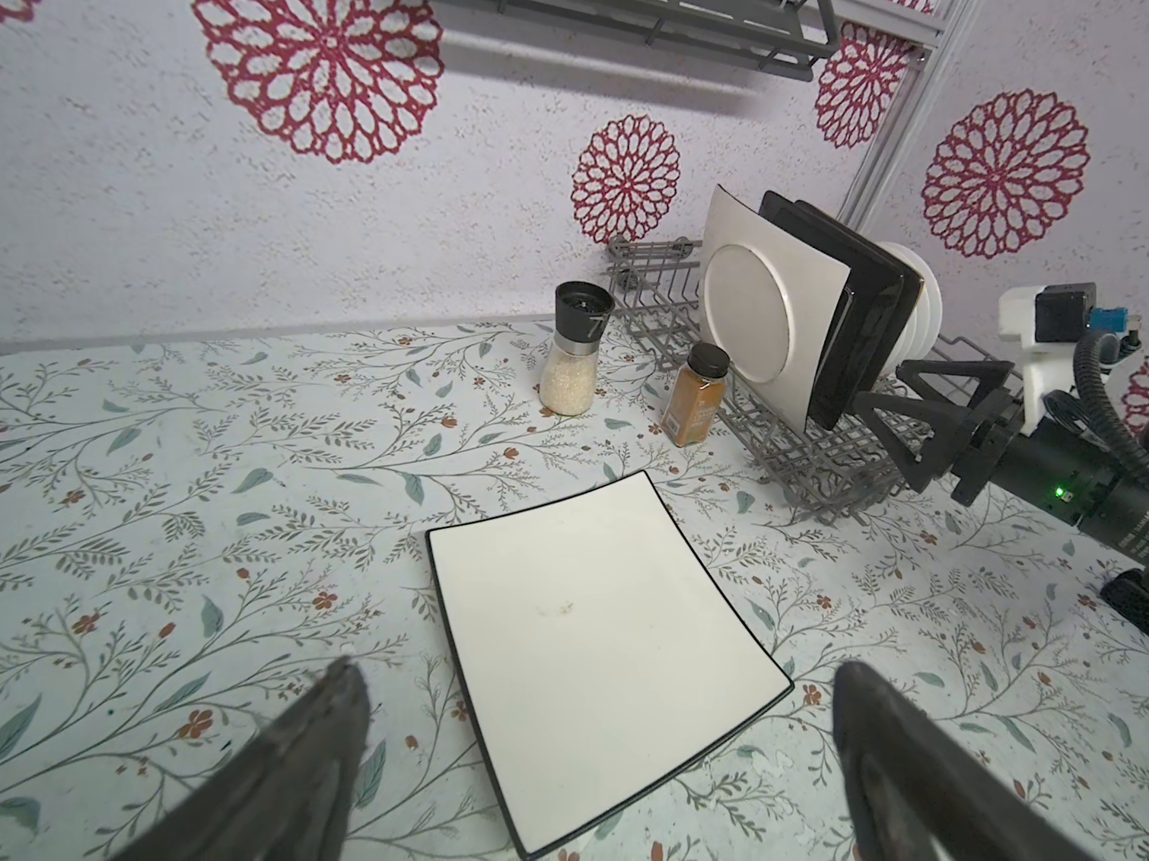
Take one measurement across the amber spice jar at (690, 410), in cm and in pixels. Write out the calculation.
Real size: about 11.4 cm
Edges: (677, 446), (715, 346)
Apparent size = sqrt((715 - 677)^2 + (446 - 346)^2) = 107 px
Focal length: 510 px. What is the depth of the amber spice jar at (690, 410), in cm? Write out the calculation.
Depth = focal length * real size / apparent size = 510 * 11.4 / 107 = 54.3 cm
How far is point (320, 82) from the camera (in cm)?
50.5
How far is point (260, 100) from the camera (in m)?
0.49
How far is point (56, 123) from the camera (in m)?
0.44
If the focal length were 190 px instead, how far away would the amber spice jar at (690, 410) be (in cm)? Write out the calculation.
Depth = focal length * real size / apparent size = 190 * 11.4 / 107 = 20.2 cm
